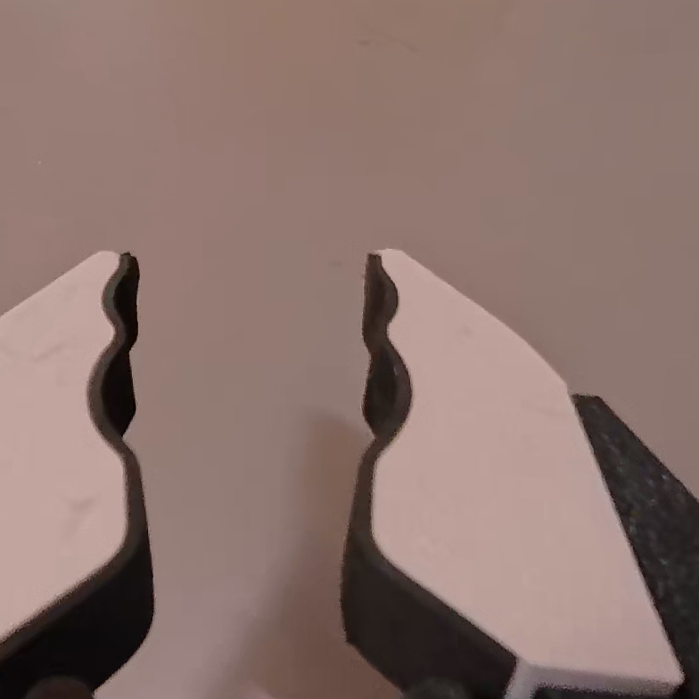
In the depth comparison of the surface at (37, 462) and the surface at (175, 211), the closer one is the surface at (37, 462).
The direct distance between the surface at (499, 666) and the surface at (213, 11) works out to 324 millimetres.
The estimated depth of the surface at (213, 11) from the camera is 321 millimetres.
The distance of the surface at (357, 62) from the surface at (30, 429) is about 243 millimetres.
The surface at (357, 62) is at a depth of 286 millimetres.
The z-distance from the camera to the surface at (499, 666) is 66 millimetres.
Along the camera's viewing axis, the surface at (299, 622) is 185 millimetres out.
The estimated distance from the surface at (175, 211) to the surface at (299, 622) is 154 millimetres.
